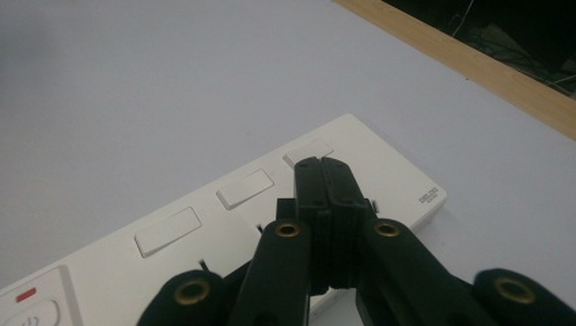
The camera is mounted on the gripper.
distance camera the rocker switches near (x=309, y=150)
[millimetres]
about 186 millimetres
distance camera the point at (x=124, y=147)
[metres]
about 0.212 metres
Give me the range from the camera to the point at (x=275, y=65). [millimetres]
about 288 millimetres
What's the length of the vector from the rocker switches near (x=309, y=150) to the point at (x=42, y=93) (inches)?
about 9.1 inches
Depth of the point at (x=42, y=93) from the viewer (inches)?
about 9.7 inches
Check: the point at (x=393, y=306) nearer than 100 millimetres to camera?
yes
